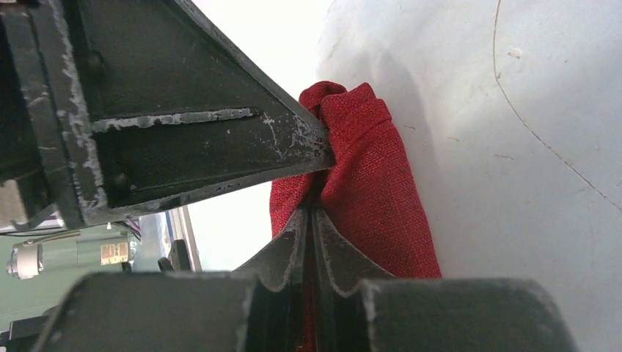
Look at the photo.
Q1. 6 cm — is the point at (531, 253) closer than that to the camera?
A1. No.

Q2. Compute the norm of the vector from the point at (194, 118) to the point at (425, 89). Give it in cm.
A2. 7.8 cm.

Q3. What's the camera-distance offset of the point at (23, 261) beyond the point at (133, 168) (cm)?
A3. 50.1 cm.

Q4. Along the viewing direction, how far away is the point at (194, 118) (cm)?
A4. 9.5 cm.

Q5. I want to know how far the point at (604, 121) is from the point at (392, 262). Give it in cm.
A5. 7.0 cm.

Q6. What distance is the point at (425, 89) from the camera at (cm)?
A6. 11.1 cm.

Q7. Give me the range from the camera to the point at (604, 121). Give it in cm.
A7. 7.3 cm.

